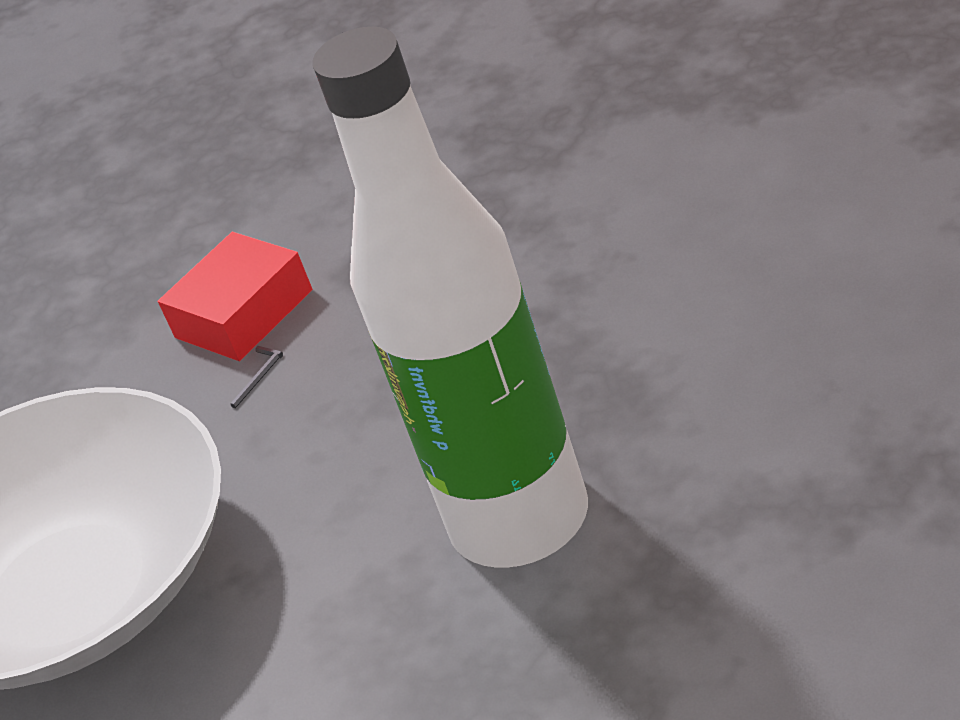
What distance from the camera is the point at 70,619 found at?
2.814 feet

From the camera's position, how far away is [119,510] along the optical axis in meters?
0.900

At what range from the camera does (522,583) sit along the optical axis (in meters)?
0.812

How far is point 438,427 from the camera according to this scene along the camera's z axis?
773mm

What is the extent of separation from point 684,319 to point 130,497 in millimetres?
257

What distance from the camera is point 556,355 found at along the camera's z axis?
909 millimetres

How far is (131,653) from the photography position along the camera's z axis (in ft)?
2.754

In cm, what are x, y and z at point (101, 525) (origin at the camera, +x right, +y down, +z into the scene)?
(-16.6, 7.3, 89.7)

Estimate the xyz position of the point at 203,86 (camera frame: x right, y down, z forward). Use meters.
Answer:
(-0.157, -0.156, 1.160)

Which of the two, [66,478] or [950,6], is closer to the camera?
[66,478]

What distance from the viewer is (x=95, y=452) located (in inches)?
35.89

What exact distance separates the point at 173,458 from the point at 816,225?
12.13 inches

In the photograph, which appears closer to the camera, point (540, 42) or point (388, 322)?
point (388, 322)

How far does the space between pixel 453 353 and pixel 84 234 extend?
394 mm

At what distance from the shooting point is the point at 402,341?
745mm

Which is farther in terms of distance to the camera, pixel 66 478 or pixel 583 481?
pixel 66 478

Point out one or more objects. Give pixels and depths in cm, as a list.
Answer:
- hex key (259, 374): 94.9 cm

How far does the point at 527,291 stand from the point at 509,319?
0.644ft
